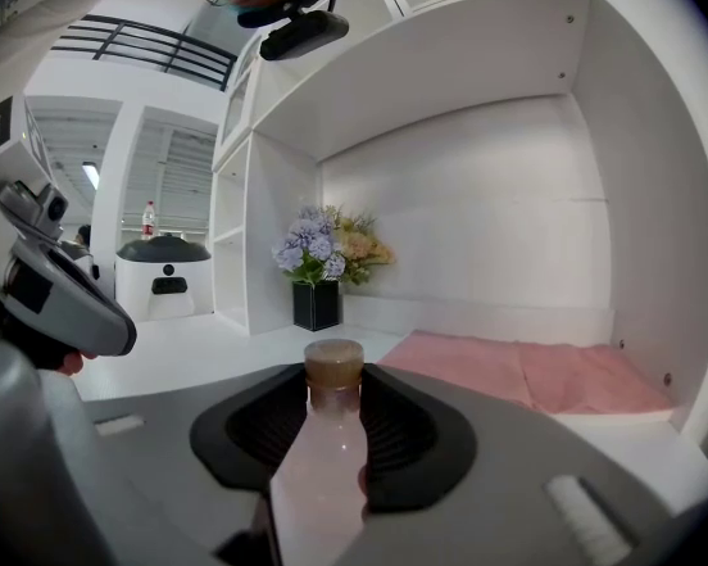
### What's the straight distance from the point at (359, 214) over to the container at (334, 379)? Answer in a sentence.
The container at (334, 379) lies at a distance from the point at (359, 214) of about 0.532 meters.

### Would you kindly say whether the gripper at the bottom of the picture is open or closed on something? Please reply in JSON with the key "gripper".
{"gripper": "closed"}

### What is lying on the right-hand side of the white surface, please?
A pink cloth

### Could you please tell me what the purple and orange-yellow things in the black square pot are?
They are flowers arranged in a pot.

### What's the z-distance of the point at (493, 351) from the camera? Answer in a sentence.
Along the camera's viewing axis, the point at (493, 351) is 0.314 meters out.

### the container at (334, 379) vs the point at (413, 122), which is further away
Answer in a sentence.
Given the container at (334, 379) and the point at (413, 122), the farther one from the lens is the point at (413, 122).

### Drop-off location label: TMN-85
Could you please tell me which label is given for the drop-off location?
TMN-85

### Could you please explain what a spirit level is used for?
A spirit level is used to check whether a surface is perfectly horizontal or vertical.

